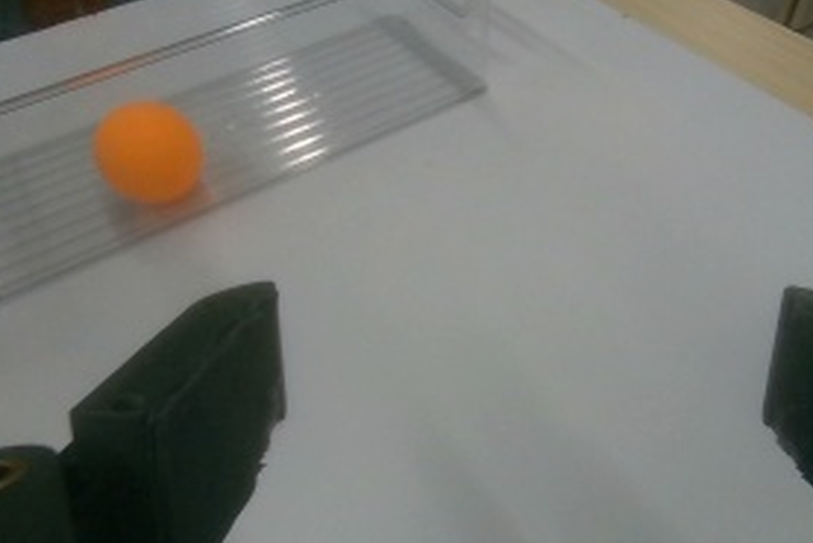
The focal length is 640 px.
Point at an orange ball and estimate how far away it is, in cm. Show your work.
Pixel: (148, 148)
Edges: (148, 104), (148, 203)
Size in pixels = 203 - 104 = 99 px
Physical size ≈ 4.0 cm
Depth = focal length * physical size / size in pixels = 640 * 4.0 / 99 = 25.9 cm
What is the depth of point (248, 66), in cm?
31.6
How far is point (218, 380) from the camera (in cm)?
6.1
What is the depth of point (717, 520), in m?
0.186
